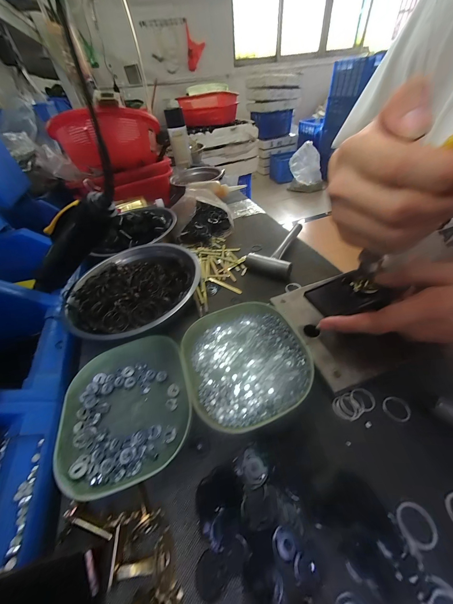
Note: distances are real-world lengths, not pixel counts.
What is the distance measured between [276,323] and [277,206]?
7.325 feet

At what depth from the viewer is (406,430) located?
0.205 meters

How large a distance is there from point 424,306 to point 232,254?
317 millimetres

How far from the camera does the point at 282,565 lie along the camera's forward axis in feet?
0.510

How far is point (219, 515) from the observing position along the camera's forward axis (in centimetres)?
17.9

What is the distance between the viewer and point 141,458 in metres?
0.211

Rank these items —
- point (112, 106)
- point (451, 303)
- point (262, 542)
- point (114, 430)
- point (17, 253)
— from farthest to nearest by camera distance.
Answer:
point (112, 106) → point (17, 253) → point (114, 430) → point (451, 303) → point (262, 542)

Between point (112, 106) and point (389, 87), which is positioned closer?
point (389, 87)

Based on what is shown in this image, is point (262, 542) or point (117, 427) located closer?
point (262, 542)

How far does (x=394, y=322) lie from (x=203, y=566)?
0.255 meters

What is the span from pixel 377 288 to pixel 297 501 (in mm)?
222

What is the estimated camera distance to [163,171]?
1.844 ft

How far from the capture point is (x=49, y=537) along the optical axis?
162mm

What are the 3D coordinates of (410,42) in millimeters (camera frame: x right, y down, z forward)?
(177, -251, 204)

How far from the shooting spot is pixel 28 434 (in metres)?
0.193

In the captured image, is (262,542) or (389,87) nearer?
(262,542)

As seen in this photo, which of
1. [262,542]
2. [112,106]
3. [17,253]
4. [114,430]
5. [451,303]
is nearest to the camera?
[262,542]

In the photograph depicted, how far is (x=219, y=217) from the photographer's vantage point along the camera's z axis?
0.527 m

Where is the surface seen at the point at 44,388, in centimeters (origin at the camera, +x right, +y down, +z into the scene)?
(-19.3, 9.2, 22.4)

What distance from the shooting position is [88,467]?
208mm

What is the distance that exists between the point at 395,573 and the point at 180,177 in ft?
2.874

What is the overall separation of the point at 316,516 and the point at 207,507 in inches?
3.59

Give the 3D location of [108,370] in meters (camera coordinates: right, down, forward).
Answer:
(-0.156, 0.090, 0.279)
